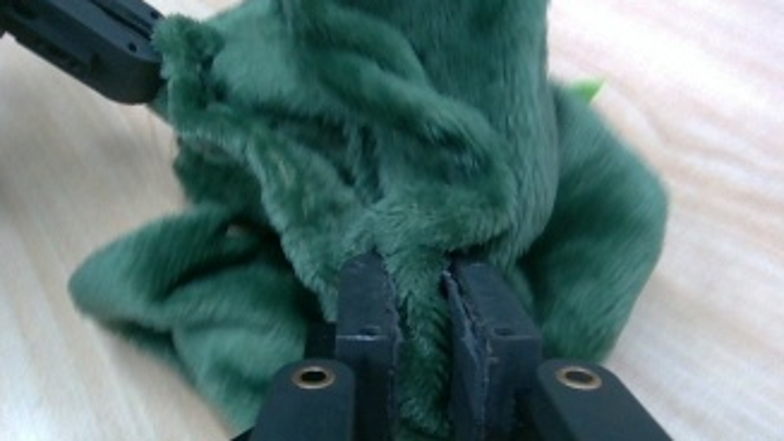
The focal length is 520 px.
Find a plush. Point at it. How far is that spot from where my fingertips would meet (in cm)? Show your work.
Where the fingertips would meet: at (409, 291), depth ≈ 11.2 cm
Plush: at (384, 135), depth ≈ 10.4 cm
Forward = object depth - fingertip depth = 10.4 - 11.2 = -0.8 cm
Right of the fingertips ≈ -0.6 cm
Down from the fingertips ≈ -3.2 cm
Total distance = sqrt(forward^2 + right^2 + down^2) = sqrt((-0.8)^2 + (-0.6)^2 + (-3.2)^2) = 3.4 cm
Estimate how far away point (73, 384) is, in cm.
16.4
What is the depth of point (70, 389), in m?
0.16
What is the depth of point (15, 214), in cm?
20.9
